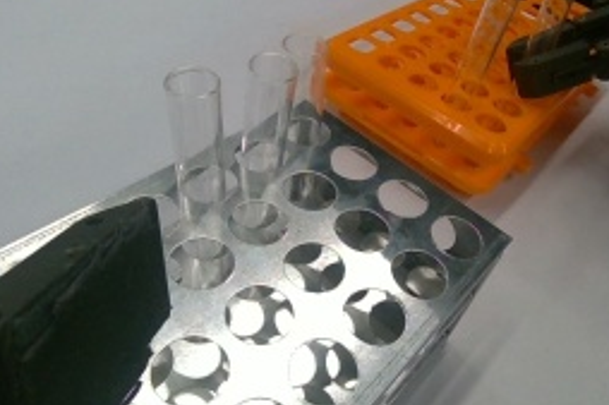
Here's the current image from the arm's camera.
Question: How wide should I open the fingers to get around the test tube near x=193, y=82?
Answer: 0.014 m

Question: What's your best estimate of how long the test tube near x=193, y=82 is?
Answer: 0.046 m

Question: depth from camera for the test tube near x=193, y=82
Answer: 0.146 m

